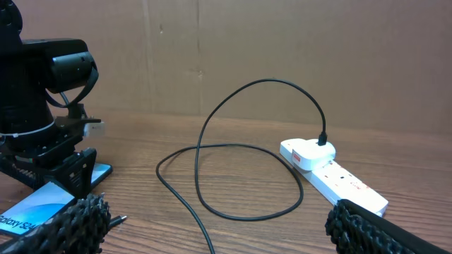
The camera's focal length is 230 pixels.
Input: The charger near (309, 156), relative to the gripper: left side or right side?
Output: Right
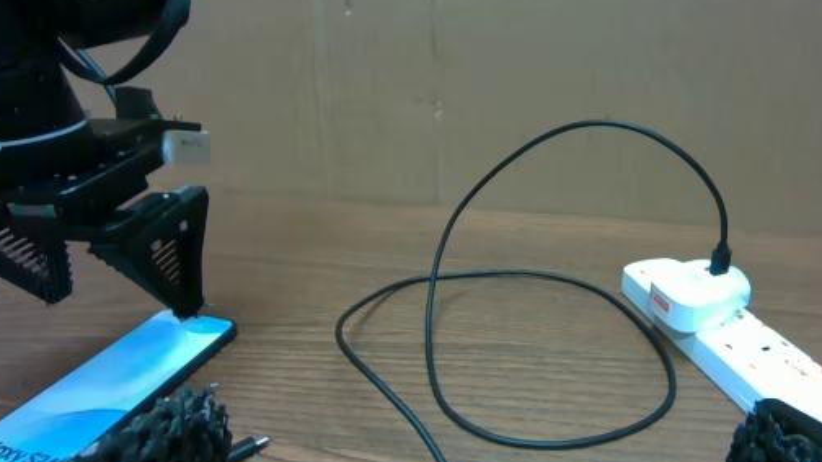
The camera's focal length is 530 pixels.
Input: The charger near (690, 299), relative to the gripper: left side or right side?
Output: Right
